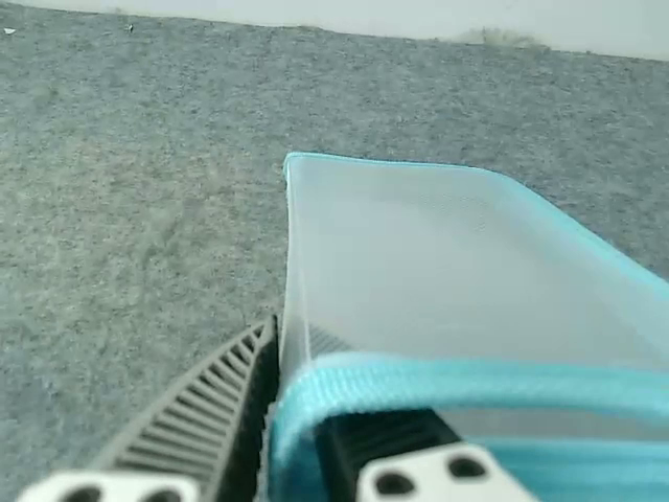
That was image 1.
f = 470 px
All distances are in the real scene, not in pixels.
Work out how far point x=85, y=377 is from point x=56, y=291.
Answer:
5.5 centimeters.
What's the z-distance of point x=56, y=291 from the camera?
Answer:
24.1 centimeters.
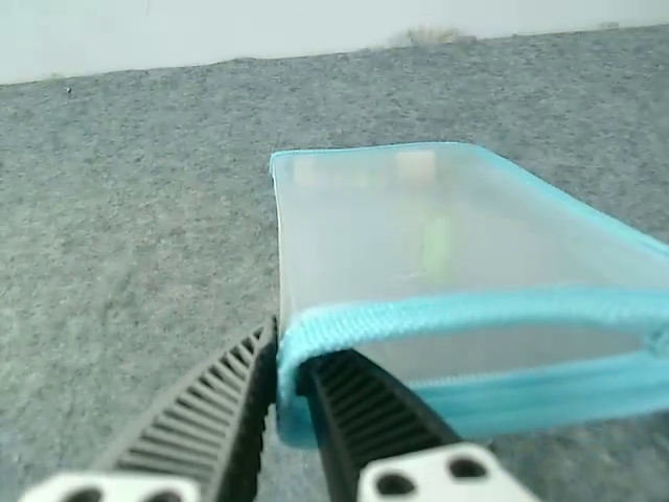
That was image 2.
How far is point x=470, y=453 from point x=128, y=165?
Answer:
32.3 centimeters.
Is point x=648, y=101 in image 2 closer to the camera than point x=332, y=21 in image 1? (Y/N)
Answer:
Y.
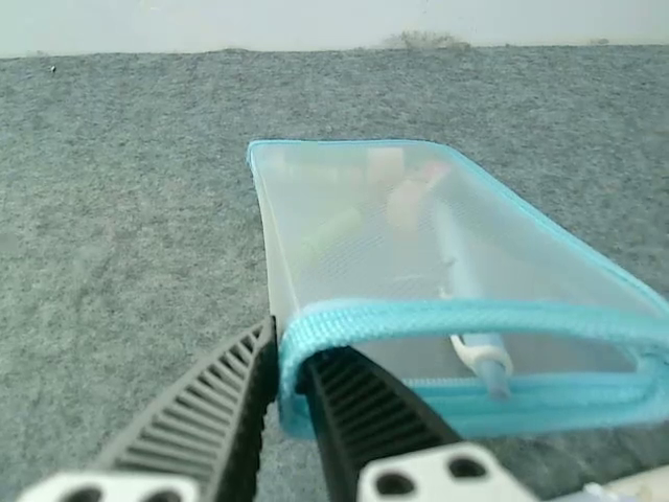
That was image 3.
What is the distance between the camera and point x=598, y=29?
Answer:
38.9 centimeters.
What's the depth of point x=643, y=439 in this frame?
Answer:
18.7 centimeters.
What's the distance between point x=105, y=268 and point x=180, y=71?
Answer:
20.9 centimeters.
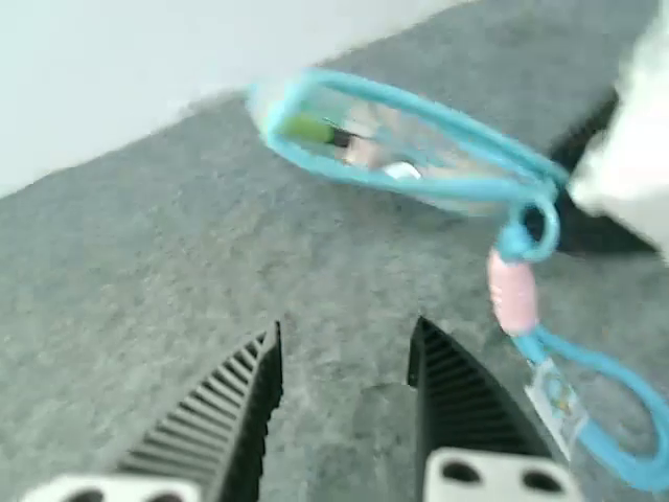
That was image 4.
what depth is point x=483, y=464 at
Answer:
7.5 centimeters.
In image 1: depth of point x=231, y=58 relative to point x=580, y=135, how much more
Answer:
6.1 centimeters.
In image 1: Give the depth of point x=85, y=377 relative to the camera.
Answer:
21.2 centimeters.
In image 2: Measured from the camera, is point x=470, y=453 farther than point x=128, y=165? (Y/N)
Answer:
N.
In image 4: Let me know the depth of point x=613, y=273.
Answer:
25.0 centimeters.
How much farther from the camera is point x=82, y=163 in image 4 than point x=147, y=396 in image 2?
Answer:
22.2 centimeters.
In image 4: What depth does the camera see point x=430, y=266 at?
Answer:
27.8 centimeters.
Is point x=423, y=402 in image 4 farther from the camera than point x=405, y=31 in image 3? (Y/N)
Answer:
N.
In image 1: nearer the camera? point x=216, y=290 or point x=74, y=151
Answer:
Point x=216, y=290.
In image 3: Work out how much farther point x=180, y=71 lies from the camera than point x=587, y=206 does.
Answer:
12.0 centimeters.
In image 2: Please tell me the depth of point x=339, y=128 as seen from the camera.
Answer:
34.0 centimeters.
